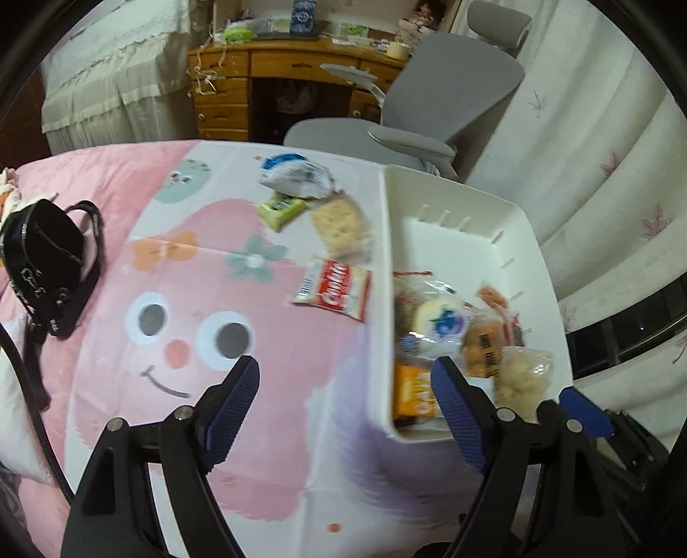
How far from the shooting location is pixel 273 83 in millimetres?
1131

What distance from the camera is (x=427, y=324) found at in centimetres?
23.6

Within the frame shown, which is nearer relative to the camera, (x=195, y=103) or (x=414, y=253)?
(x=414, y=253)

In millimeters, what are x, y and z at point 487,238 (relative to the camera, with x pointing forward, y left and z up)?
(402, -251, 91)

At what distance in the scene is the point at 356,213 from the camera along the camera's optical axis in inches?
13.22

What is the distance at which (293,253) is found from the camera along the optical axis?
1.082 ft

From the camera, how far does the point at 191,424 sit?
0.066 meters

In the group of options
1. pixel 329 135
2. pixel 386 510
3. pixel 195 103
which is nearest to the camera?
pixel 386 510

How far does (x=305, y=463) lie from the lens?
0.723 feet

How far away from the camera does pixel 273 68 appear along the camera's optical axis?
32.77 inches

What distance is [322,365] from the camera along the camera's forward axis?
0.271m

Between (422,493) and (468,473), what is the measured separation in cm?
6.3

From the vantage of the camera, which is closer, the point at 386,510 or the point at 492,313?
the point at 386,510

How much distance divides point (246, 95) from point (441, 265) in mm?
1241

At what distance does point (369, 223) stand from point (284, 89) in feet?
4.896

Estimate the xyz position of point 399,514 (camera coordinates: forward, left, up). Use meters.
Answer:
(0.203, -0.061, -0.239)

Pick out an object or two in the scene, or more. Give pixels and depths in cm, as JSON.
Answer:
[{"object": "white bin", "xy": [451, 206], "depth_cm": 35.9}, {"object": "pale puff bag", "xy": [522, 374], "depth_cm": 22.0}, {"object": "blueberry bun", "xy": [442, 320], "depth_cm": 23.5}, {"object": "grey chair", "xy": [430, 99], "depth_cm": 62.8}, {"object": "cracker pack", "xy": [339, 223], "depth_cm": 32.5}, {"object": "red cookie packet", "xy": [335, 292], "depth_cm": 29.7}]

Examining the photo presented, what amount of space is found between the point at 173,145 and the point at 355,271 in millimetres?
710
